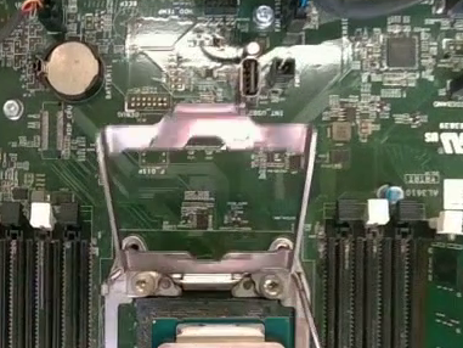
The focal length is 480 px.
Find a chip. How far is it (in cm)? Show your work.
Position in the image: (400, 48)
Edges: (387, 52), (417, 52)
Size in pixels = 417 - 387 = 30 px
True size ≈ 1.1 cm
Depth = focal length · true size / size in pixels = 480 · 1.1 / 30 = 17.6 cm
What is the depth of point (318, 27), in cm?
18.0
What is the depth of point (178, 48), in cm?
18.2
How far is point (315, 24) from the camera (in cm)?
18.0
